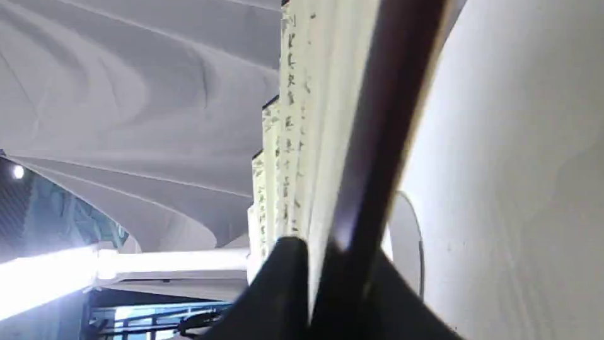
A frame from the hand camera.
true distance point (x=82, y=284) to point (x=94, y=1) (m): 0.99
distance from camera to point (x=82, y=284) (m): 0.56
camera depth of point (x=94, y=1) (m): 1.37
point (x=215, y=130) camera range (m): 1.95
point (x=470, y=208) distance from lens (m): 0.44
